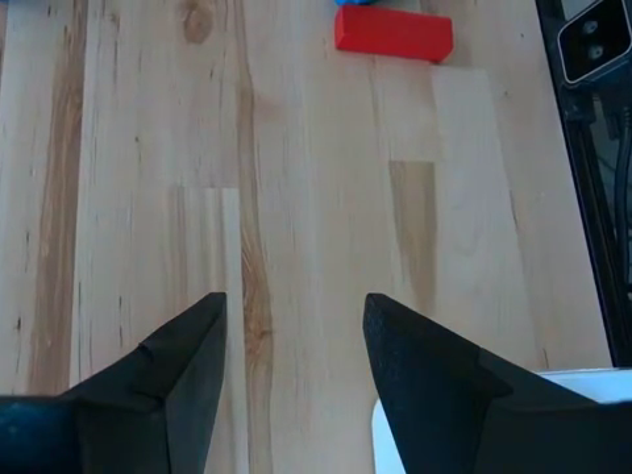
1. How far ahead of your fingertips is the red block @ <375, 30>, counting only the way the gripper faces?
20.5 centimeters
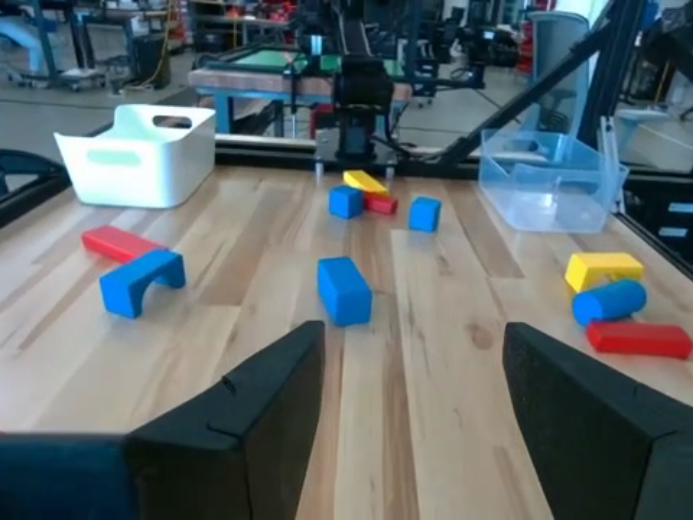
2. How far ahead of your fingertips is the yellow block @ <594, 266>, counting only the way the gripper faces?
31.8 centimeters
